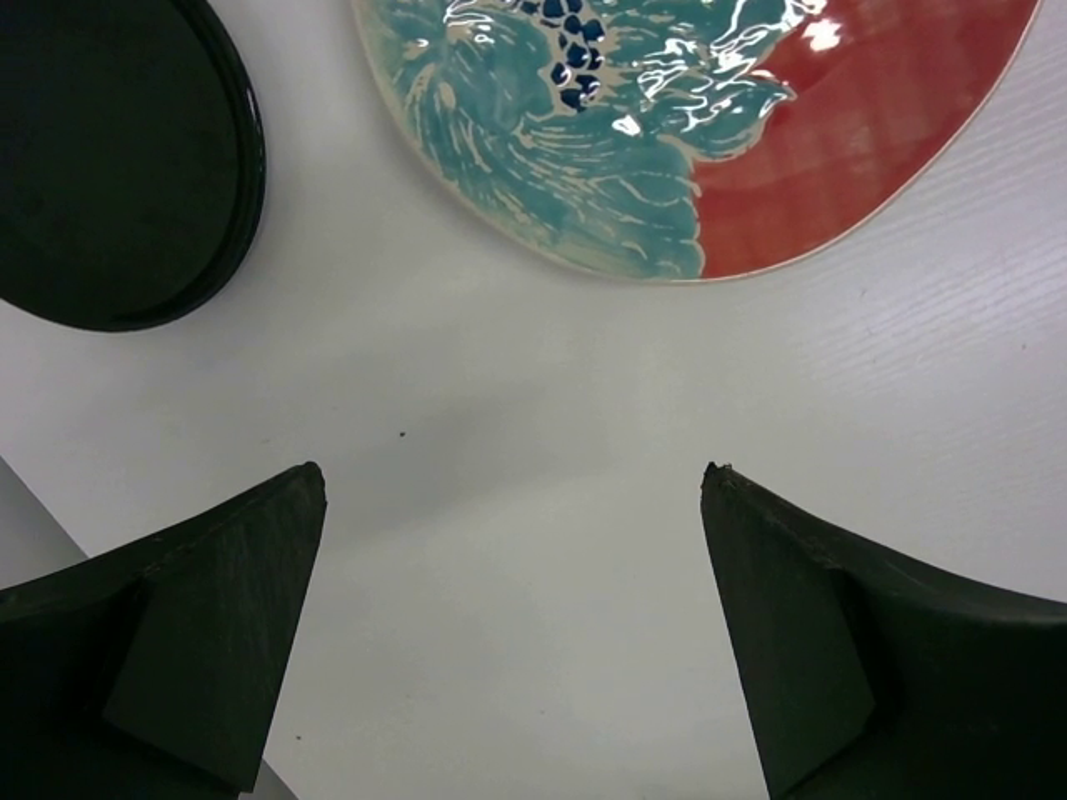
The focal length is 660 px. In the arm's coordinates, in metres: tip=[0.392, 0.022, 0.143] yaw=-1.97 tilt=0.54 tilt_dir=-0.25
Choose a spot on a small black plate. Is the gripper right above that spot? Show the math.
Small black plate: at (135, 162)
Going straight down, the gripper lands at: (550, 341)
Gap right in the image ≈ -0.158 m
Gap up in the image ≈ 0.072 m
Image right, in the arm's axes = (cos(yaw), sin(yaw)) = (cos(-1.97), sin(-1.97)) = (-0.389, -0.921)
Image up, in the arm's axes = (-sin(yaw), cos(yaw)) = (0.921, -0.389)
Move = gap right × image right + gap up × image up = -0.158 × (-0.389, -0.921) + 0.072 × (0.921, -0.389) = (0.128, 0.118) m
Goal = tip + move = (0.392, 0.022) + (0.128, 0.118) = (0.520, 0.140) m
Distance to move = √(0.128² + 0.118²) = 0.174 m
Lined up (within 0.02 m)? 0.174 ≥ 0.02, so no
